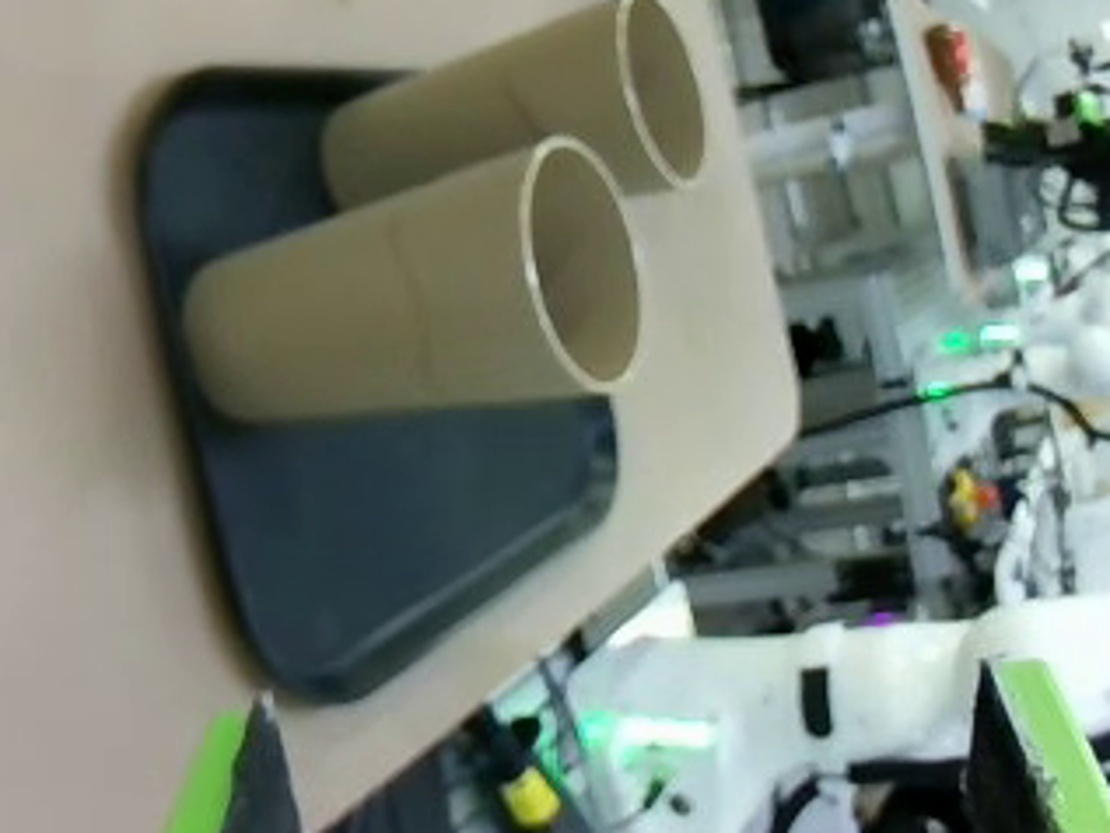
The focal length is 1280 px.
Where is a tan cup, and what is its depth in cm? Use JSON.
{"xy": [481, 285], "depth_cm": 39.2}
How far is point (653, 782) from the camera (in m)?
0.941
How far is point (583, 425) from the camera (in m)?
0.738
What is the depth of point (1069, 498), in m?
2.815
